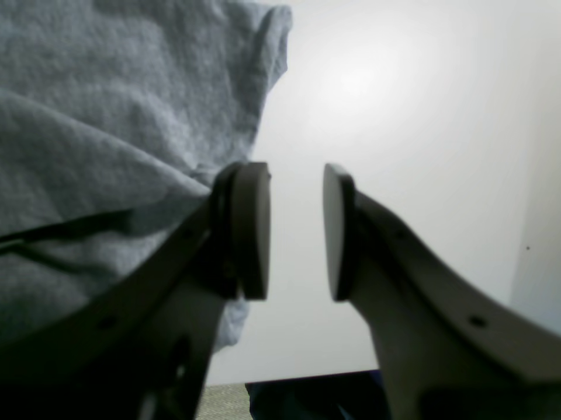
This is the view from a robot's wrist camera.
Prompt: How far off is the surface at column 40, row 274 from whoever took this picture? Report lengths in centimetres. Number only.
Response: 17

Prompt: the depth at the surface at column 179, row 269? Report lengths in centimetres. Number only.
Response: 7

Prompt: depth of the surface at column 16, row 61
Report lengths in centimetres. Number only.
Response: 15

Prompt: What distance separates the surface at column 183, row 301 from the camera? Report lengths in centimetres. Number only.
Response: 7

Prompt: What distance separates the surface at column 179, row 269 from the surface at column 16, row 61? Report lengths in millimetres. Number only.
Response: 156

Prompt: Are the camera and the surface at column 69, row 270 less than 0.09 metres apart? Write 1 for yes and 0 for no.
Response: 0

